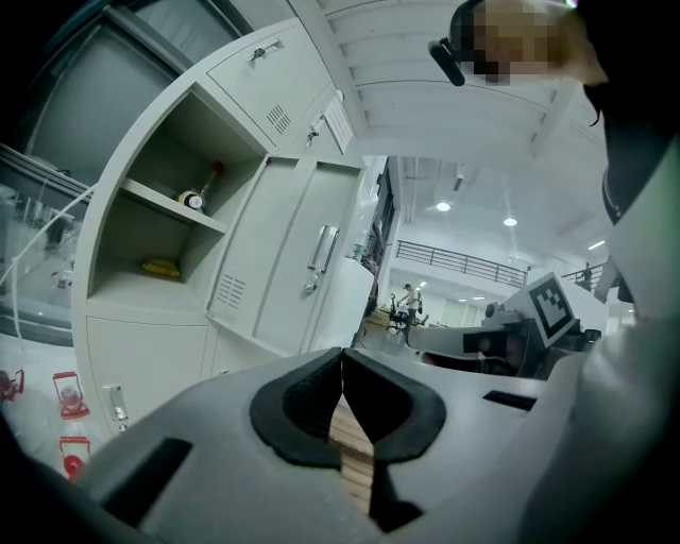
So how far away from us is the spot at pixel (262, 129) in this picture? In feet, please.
1.0 feet

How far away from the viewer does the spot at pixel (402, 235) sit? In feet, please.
18.8 feet

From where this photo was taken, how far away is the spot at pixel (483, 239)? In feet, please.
15.1 feet

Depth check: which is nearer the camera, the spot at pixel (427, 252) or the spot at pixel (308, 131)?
The spot at pixel (308, 131)

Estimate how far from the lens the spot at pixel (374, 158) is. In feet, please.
7.2 feet

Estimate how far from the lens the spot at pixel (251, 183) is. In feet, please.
1.1 feet

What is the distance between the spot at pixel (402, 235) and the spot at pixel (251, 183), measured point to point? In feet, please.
19.8 feet

